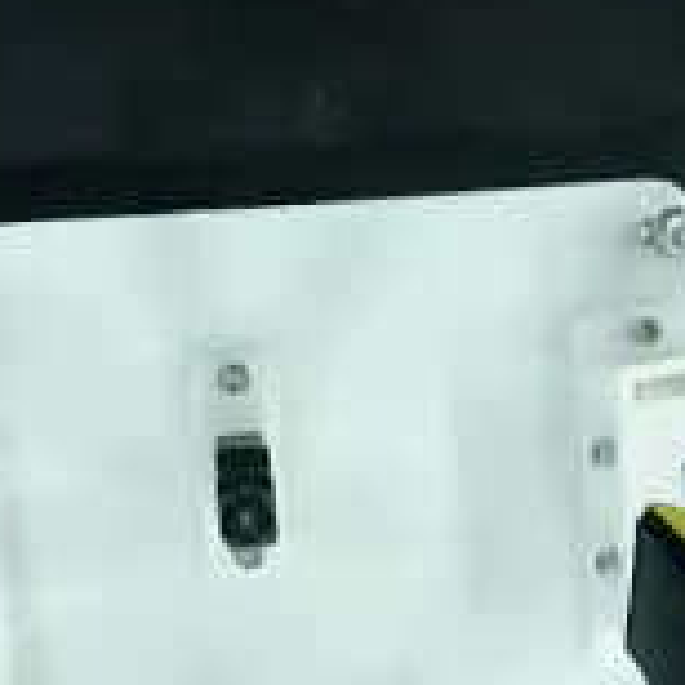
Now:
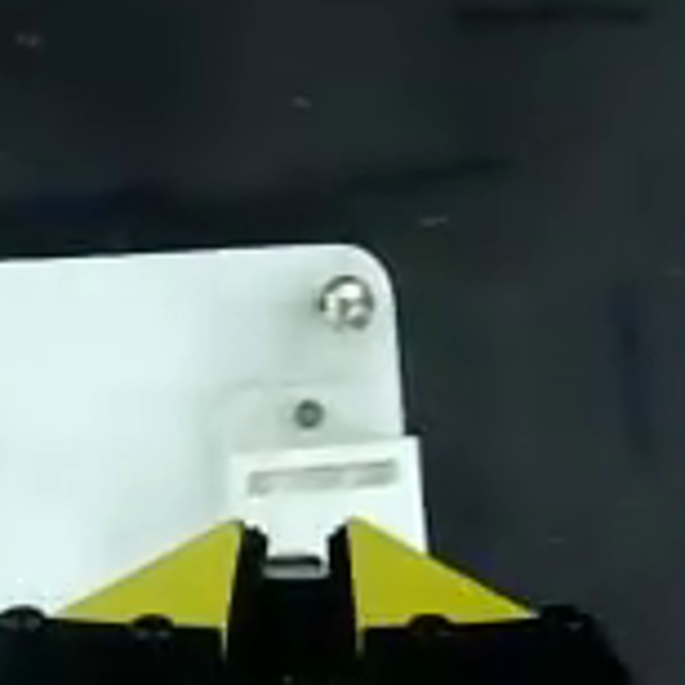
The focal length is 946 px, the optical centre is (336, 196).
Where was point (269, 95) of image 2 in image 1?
[575, 46]
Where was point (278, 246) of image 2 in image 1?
[600, 182]
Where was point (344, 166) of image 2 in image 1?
[634, 108]
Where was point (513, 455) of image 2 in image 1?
out of view
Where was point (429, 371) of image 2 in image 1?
out of view
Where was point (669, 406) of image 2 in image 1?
out of view
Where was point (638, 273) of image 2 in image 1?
out of view
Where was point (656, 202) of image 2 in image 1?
out of view
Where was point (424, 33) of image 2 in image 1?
out of view
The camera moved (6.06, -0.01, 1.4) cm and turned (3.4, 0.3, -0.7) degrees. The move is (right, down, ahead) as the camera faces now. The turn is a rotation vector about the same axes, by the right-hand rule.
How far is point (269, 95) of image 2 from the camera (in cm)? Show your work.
In image 1: (575, 46)
Lens distortion: too large to triangulate
Estimated depth ≈ 17.5 cm
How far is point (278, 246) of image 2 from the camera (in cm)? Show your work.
In image 1: (600, 182)
Lens distortion: too large to triangulate
Estimated depth ≈ 16.9 cm
